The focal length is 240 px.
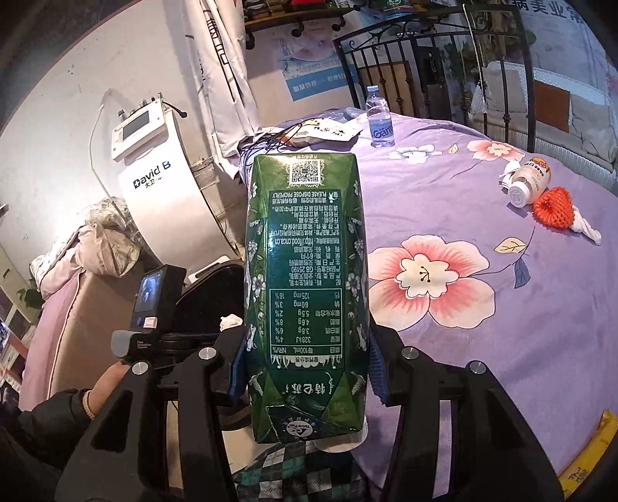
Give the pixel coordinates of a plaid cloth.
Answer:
(301,475)

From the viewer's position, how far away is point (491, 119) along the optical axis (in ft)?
3.182

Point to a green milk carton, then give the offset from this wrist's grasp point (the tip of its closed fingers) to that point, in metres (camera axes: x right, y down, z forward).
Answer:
(305, 277), offset (-0.003, -0.027, -0.045)

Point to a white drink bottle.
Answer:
(528, 180)

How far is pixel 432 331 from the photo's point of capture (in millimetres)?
192

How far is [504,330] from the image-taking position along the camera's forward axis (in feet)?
0.514

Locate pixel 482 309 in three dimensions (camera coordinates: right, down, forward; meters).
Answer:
(0.169, 0.058, 0.182)

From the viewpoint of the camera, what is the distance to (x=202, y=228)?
3.287 feet

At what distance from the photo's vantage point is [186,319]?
42.9cm

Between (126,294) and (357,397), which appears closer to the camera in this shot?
(357,397)

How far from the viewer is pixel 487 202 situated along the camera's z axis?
301 millimetres

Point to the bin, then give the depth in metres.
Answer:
[211,297], 0.463 metres

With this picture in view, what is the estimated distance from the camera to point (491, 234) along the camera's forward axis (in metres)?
0.254

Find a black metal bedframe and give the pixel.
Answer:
(444, 50)

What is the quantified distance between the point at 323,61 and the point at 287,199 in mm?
1684

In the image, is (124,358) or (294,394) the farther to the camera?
(124,358)

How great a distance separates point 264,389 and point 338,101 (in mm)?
1742

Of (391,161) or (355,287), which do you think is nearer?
(355,287)

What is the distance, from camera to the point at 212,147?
1084mm

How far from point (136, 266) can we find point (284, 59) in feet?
5.178

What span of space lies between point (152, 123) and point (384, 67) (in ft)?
4.054

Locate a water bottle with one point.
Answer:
(380, 120)

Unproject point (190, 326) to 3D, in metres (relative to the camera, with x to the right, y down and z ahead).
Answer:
(-0.251, 0.161, 0.437)
